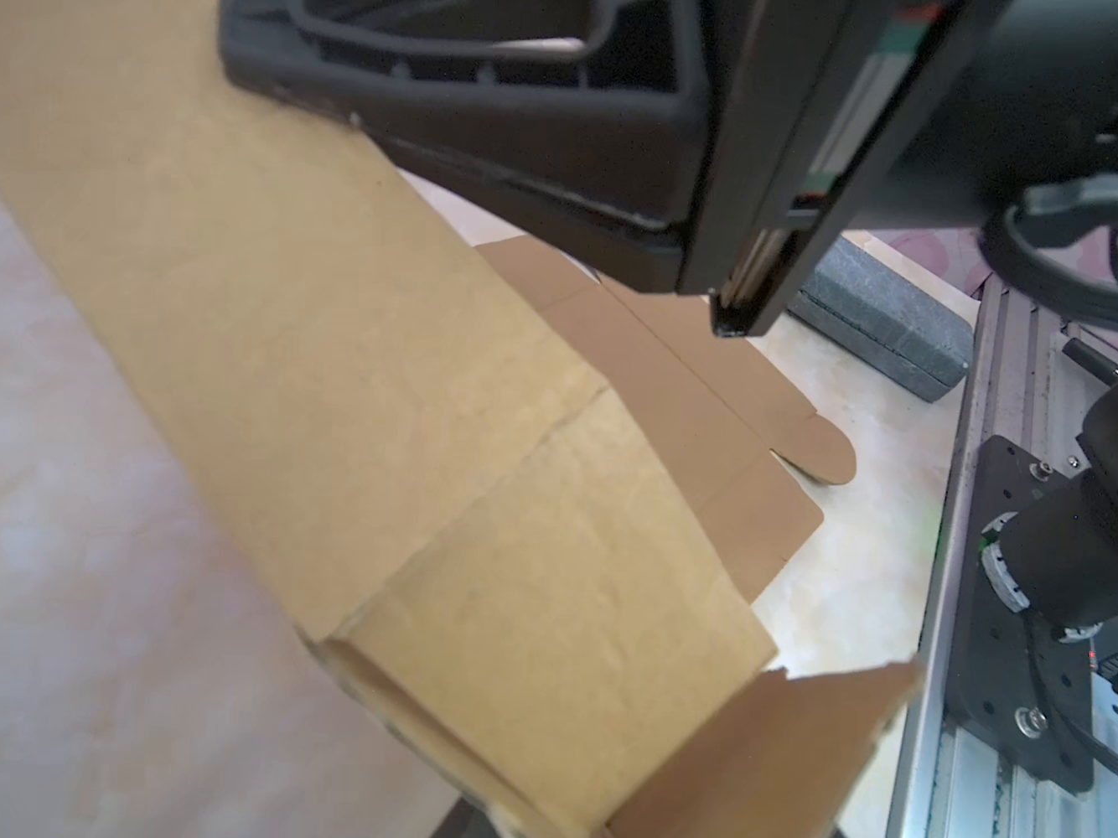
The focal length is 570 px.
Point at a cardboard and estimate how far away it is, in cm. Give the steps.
Position in the image: (432, 477)
Opposite edges: (237, 543), (491, 269)
Span in the image = sqrt((491 - 237)^2 + (543 - 269)^2) = 374 px
Real span ≈ 5.0 cm
Depth = focal length * real span / span in the image = 570 * 5.0 / 374 = 7.6 cm
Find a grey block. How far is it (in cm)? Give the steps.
Position in the image: (857, 302)
Opposite edges: (863, 359), (913, 285)
Span in the image = sqrt((913 - 863)^2 + (359 - 285)^2) = 89 px
Real span ≈ 6.3 cm
Depth = focal length * real span / span in the image = 570 * 6.3 / 89 = 40.3 cm
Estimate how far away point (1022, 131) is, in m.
0.085
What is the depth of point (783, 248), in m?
0.109
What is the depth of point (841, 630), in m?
0.271
